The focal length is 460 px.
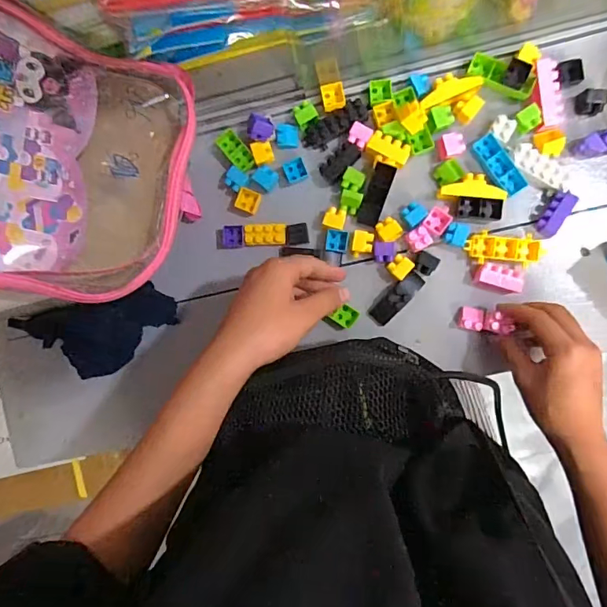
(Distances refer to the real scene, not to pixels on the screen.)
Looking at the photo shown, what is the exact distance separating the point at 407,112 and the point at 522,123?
10.7 cm

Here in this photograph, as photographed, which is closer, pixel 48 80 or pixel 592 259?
pixel 48 80

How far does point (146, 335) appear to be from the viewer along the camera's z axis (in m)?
0.464

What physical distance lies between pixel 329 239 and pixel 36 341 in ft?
1.000

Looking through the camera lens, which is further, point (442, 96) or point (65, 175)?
point (442, 96)

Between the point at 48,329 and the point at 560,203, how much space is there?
49.6 cm

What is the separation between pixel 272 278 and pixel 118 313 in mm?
206

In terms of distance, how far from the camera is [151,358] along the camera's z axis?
47.2 cm

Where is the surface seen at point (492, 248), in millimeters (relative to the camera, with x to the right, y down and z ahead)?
(177, -52, 433)

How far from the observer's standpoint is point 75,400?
48.4 cm

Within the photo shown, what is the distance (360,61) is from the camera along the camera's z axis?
436 mm

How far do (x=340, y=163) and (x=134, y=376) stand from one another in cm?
29.6

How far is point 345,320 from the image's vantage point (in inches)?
17.62

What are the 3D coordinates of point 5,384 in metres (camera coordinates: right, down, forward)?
(-0.316, 0.085, 0.489)

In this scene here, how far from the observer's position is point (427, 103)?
0.430m

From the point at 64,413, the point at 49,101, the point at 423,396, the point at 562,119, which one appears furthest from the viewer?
the point at 64,413

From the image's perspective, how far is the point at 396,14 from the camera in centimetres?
42.3

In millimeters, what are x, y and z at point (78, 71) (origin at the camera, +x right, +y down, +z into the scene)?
(-188, -194, 385)

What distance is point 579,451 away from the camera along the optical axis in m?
0.344

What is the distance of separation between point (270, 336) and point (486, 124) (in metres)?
0.311

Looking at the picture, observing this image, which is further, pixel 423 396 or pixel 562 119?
pixel 562 119

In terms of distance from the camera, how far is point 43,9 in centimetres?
40.6

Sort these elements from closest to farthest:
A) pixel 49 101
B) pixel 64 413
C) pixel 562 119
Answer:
pixel 49 101 → pixel 562 119 → pixel 64 413
